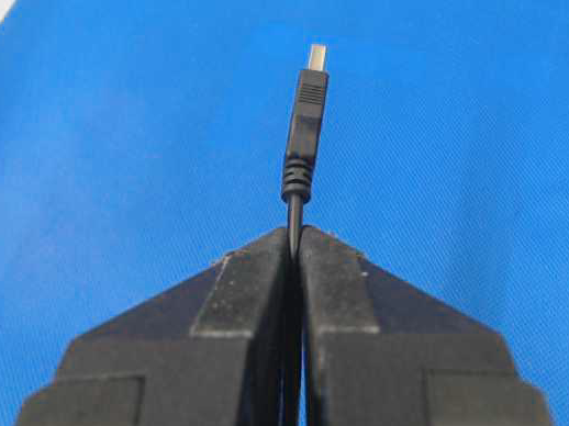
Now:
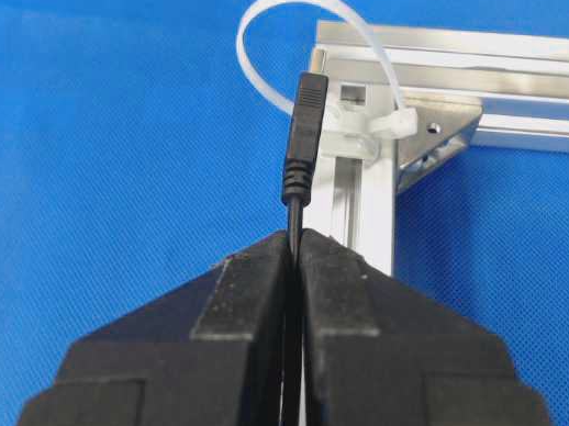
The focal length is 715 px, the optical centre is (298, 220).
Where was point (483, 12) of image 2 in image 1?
out of view
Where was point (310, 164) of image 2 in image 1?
moved
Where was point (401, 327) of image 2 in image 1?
on the gripper
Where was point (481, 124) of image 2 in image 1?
out of view
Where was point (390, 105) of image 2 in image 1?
out of view
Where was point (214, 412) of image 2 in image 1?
on the gripper
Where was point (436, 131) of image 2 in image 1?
out of view
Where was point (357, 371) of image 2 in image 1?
on the gripper
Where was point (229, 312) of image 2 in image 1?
on the gripper
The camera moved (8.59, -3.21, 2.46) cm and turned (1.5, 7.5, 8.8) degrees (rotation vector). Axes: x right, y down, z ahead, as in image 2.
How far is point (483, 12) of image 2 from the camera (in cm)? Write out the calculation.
Match in image 1: out of view, so can't triangulate
Depth ≈ 27.2 cm
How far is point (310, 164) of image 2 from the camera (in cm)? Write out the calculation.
Match in image 1: it moved, so can't triangulate
Depth ≈ 16.2 cm
